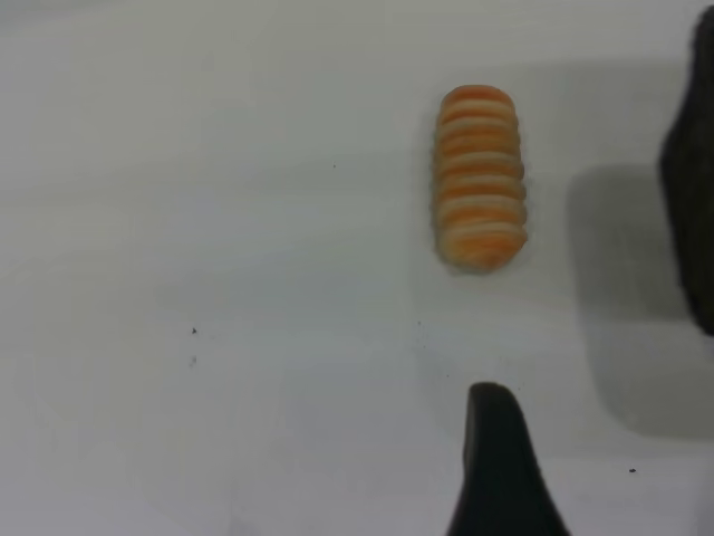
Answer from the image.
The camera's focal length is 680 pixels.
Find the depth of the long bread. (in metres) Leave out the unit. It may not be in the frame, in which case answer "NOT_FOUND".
0.479
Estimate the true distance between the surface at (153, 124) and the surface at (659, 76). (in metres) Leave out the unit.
0.412
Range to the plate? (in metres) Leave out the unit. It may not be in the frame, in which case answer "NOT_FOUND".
NOT_FOUND
